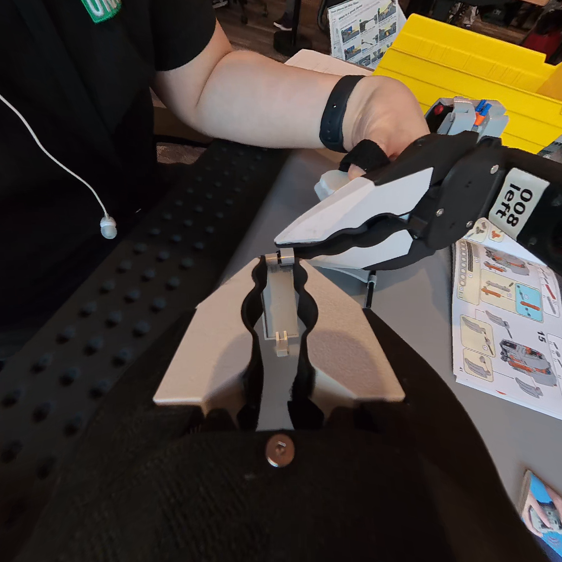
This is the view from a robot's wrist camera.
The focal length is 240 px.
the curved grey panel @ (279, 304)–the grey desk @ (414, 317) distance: 0.162m
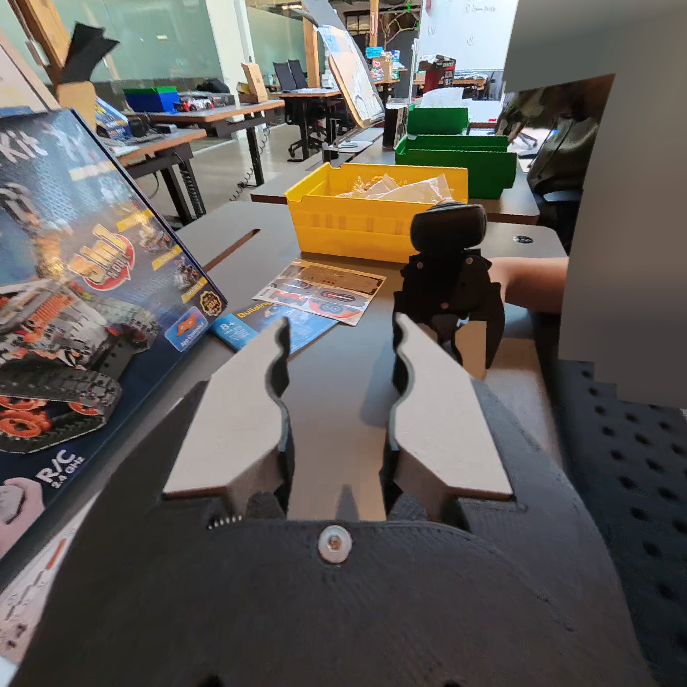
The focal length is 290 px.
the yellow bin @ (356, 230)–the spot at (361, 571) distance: 0.479m
